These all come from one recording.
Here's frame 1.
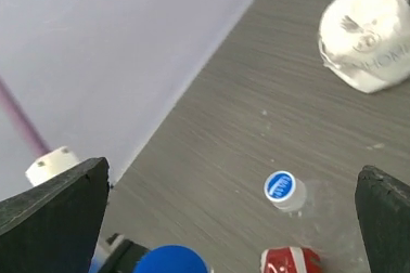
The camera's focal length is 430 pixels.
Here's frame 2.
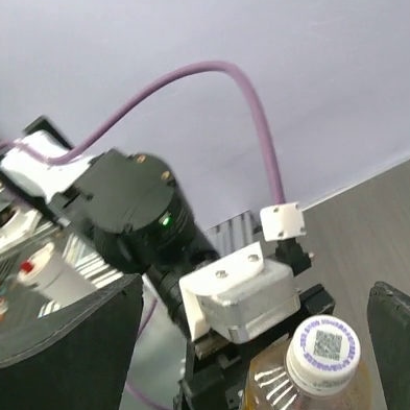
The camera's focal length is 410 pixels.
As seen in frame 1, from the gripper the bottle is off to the right.
